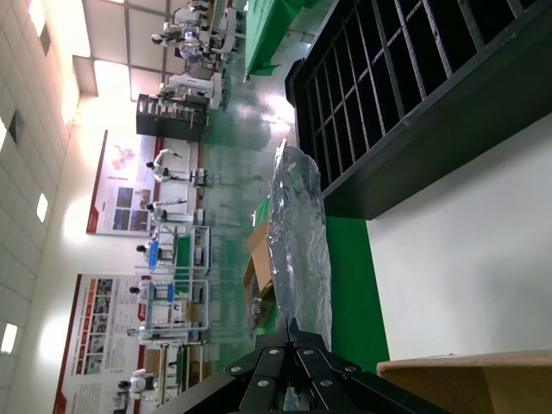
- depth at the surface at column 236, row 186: 512.6 cm
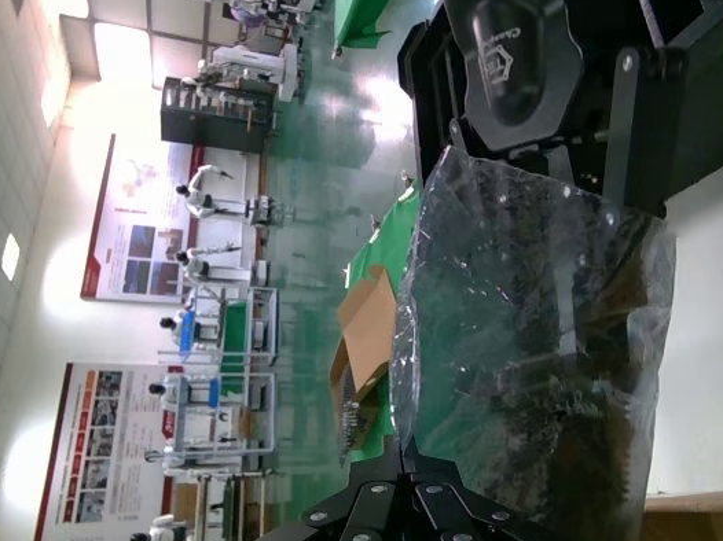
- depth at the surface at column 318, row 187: 516.4 cm
